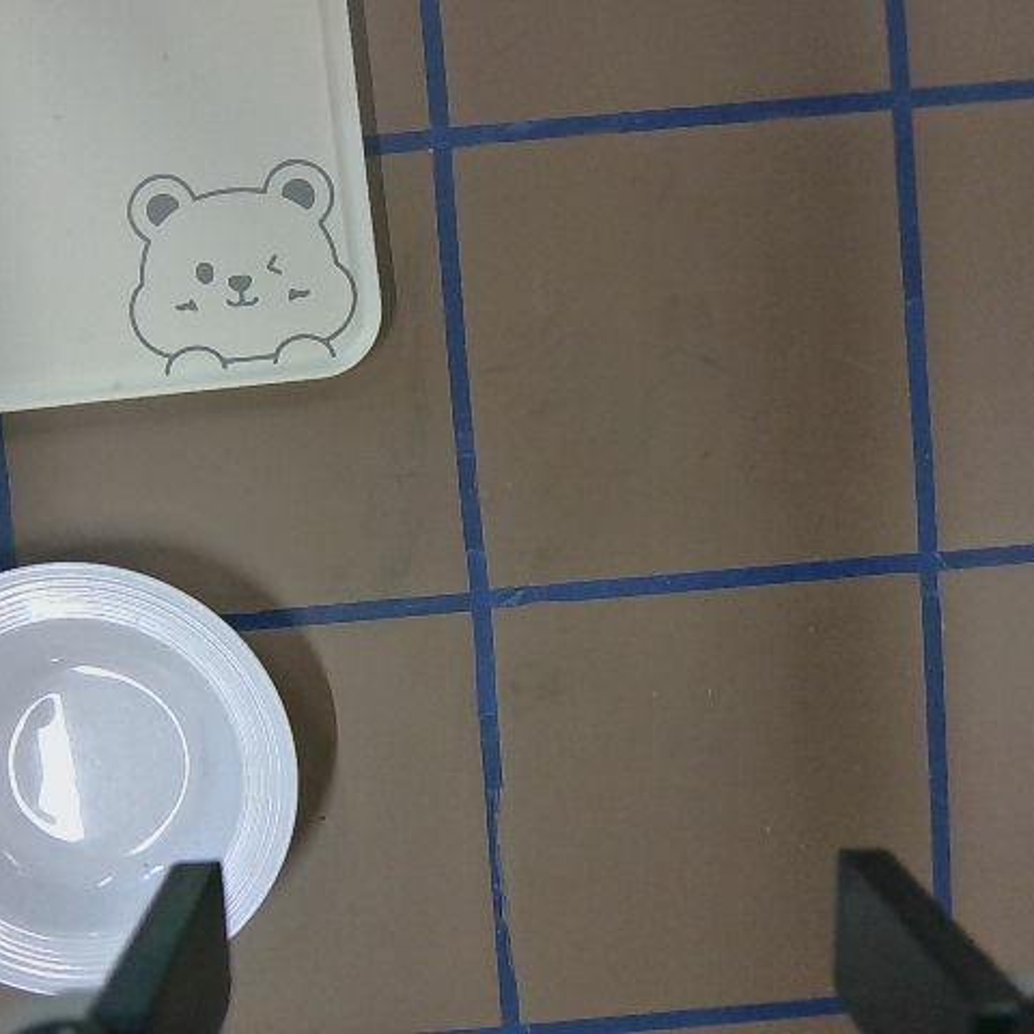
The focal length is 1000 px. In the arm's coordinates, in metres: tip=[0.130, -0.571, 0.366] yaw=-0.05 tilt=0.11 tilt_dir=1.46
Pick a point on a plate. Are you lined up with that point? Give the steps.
Plate: at (74, 733)
Where the gripper would land: (472, 622)
Offset right in the picture ≈ -0.211 m
Offset up in the picture ≈ -0.053 m
Picture right, in the arm's axes = (cos(yaw), sin(yaw)) = (cos(-0.05), sin(-0.05)) = (0.999, -0.050)
Picture up, in the arm's axes = (-sin(yaw), cos(yaw)) = (0.050, 0.999)
Move = offset right · picture right + offset up · picture up = -0.211 · (0.999, -0.050) + (-0.053) · (0.050, 0.999) = (-0.213, -0.042) m
Target = tip + move = (0.130, -0.571) + (-0.213, -0.042) = (-0.083, -0.613) m
Distance to move = √((-0.213)² + (-0.042)²) = 0.217 m
Lined up (within 0.02 m)? 0.217 ≥ 0.02, so no
